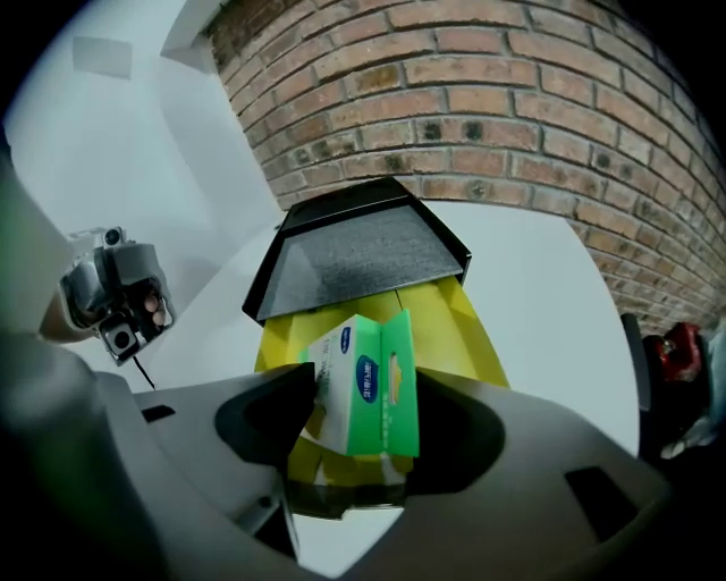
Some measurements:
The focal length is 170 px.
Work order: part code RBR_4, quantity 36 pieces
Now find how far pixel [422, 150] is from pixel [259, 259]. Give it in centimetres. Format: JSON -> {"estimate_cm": 44.0}
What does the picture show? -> A wide-angle view of a gripper holding a green and white box over a yellow box on a white table.
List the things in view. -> Gripper jaws, green and white box, yellow box with black lid, white table, brick wall, handheld device
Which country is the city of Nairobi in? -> Nairobi is in Kenya.
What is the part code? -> RBR_4
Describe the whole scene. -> A gripper holds a small green and white box above an open yellow box with a black lid on a white table. Behind the table is a red brick wall beside a white wall. Another device with a camera is visible on the left, held by a hand.
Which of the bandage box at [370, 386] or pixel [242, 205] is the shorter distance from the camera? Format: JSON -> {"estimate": "bandage box at [370, 386]"}
